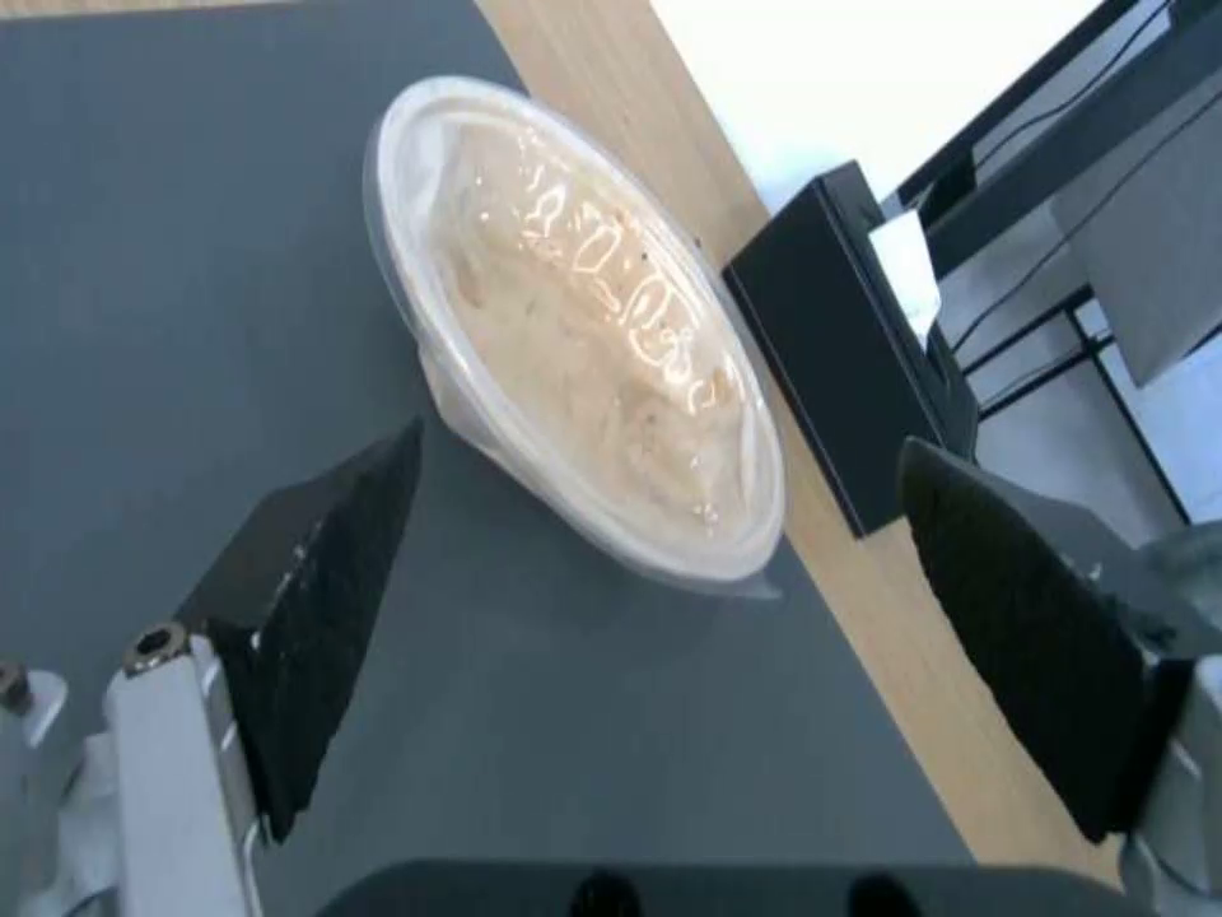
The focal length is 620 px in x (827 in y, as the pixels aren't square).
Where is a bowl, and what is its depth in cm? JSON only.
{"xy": [586, 331], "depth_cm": 30.2}
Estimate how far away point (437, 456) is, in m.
0.266
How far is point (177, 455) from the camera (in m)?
0.203
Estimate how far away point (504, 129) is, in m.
0.265
